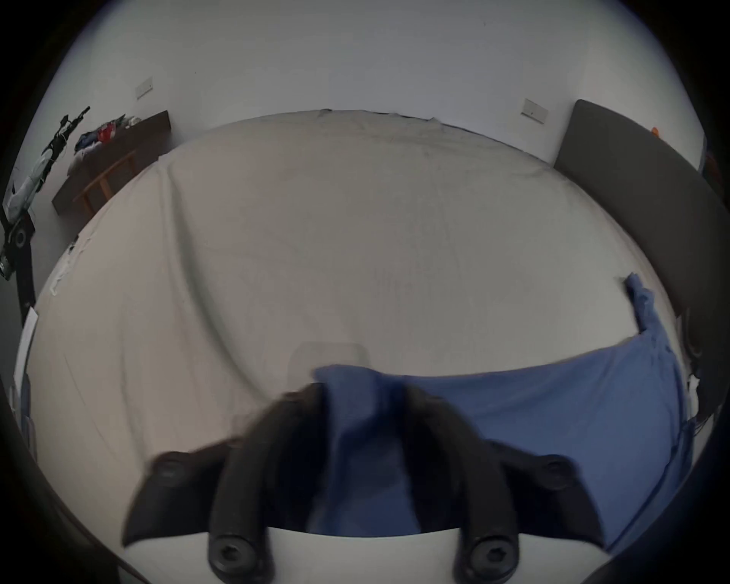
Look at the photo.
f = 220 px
How far does pixel (287, 252) lie from the point of view of this shot? Answer in a sentence.
The z-distance from the camera to pixel (287, 252) is 16.6 centimeters.
How far does pixel (531, 186) lie from the point of view of this shot? Answer in a sentence.
The z-distance from the camera to pixel (531, 186) is 35.7 centimeters.
How far does pixel (463, 136) lie from the point of view of this shot? Answer in a sentence.
The z-distance from the camera to pixel (463, 136) is 60.4 centimeters.
How far does pixel (456, 191) lie from the point of view of this shot? Answer in a sentence.
The z-distance from the camera to pixel (456, 191) is 26.3 centimeters.
